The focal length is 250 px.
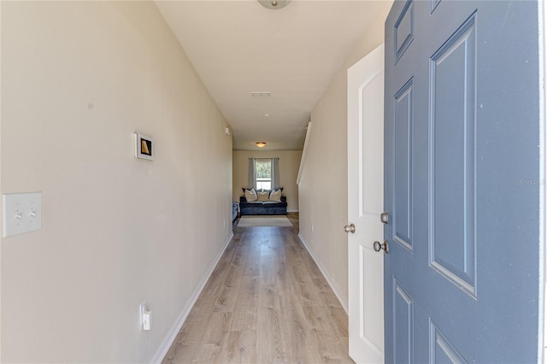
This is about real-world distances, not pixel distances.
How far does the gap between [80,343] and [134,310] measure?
0.40 m

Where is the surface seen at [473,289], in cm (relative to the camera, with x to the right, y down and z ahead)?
(44, 23, 55)

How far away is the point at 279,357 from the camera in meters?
1.68

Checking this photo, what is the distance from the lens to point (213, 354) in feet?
5.60

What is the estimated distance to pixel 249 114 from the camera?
4273 mm

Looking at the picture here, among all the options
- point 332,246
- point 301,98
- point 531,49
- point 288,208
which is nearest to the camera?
point 531,49

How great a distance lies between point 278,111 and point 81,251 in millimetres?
3489

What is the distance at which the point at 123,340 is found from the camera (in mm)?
1228

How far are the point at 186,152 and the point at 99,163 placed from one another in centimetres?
118

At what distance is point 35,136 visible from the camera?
0.75 meters

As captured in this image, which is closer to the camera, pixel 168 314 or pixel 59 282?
pixel 59 282

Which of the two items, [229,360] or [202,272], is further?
[202,272]

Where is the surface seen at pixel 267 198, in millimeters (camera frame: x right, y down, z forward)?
(-207, 620, 9453)

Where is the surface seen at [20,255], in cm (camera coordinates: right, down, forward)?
(-70, 21, 71)

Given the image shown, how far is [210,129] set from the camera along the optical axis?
10.7 feet

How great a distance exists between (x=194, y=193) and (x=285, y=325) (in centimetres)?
142

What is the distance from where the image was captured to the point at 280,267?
11.3 feet

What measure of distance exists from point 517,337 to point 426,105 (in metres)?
0.60

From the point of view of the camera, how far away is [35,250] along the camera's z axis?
2.47ft

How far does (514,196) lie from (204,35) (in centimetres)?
206

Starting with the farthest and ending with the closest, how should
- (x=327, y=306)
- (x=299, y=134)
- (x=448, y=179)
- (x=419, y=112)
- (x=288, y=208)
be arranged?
(x=288, y=208) > (x=299, y=134) > (x=327, y=306) > (x=419, y=112) > (x=448, y=179)

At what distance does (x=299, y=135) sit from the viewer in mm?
6270

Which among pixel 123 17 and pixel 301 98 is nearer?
pixel 123 17
